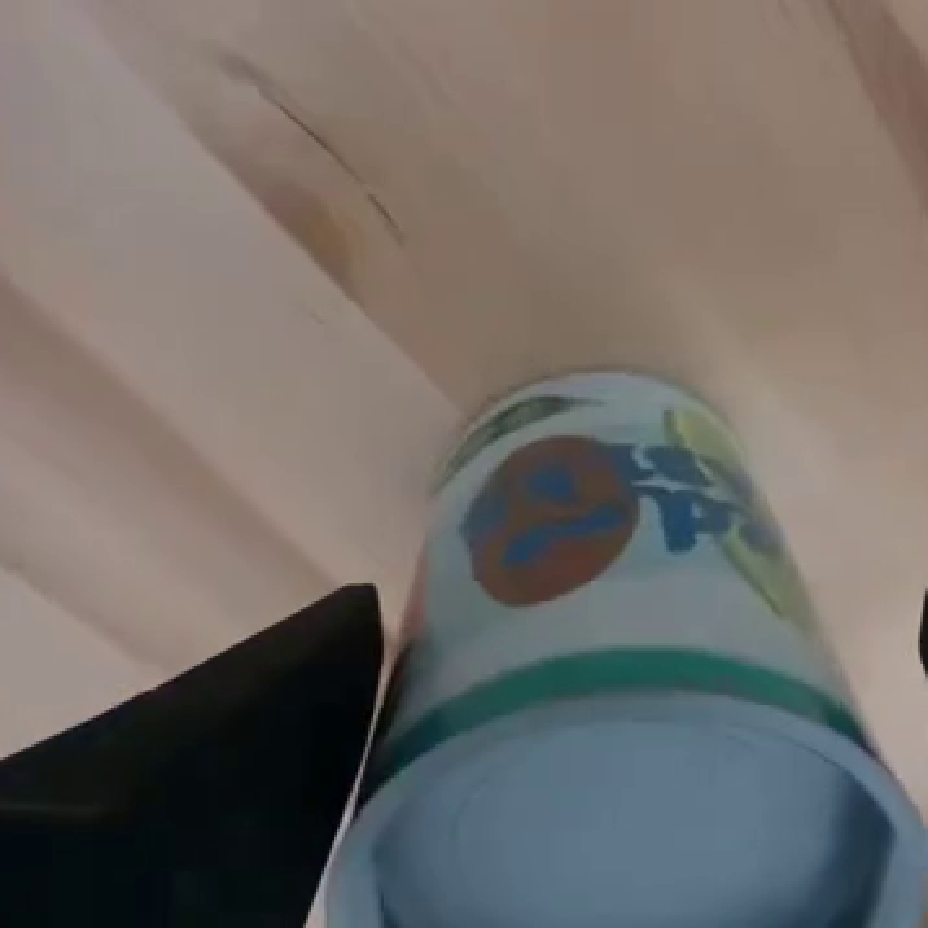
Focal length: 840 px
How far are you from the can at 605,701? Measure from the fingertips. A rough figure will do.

Something like 4cm.

